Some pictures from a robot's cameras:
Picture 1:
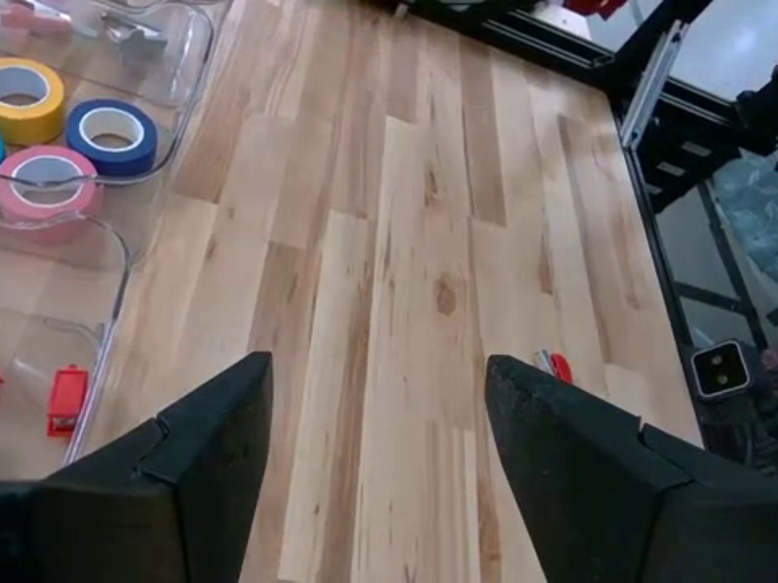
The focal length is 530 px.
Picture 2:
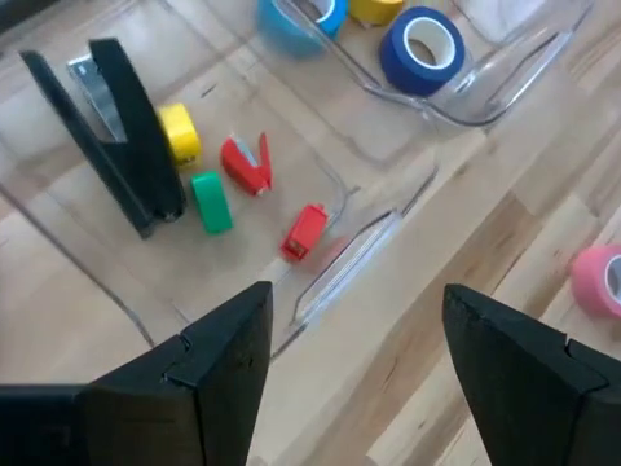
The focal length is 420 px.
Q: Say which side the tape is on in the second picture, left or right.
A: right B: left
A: A
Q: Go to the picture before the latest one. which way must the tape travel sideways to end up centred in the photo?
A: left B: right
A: B
